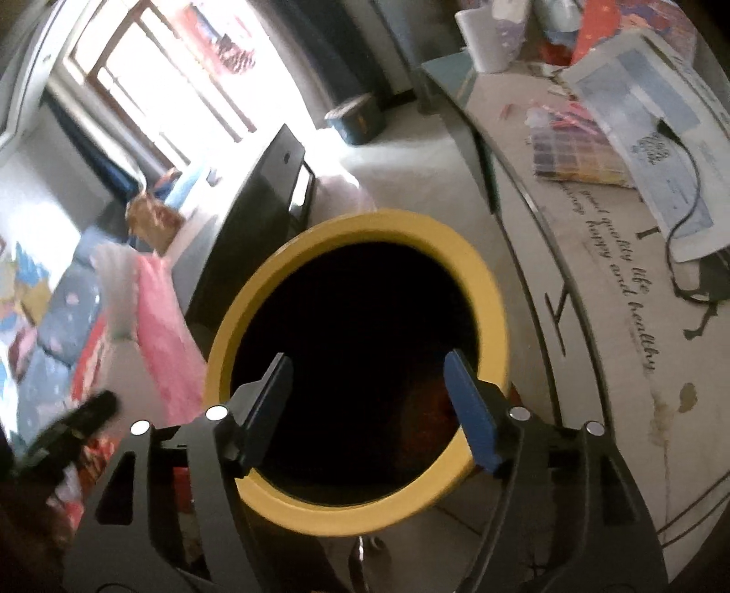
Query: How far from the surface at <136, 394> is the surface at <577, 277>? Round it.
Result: 43 centimeters.
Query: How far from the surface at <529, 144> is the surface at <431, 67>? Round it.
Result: 70 centimeters.
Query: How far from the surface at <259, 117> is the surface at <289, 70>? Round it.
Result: 89 centimeters.
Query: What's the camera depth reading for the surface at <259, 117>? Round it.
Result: 209 centimeters.
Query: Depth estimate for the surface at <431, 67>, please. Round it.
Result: 74 centimeters.
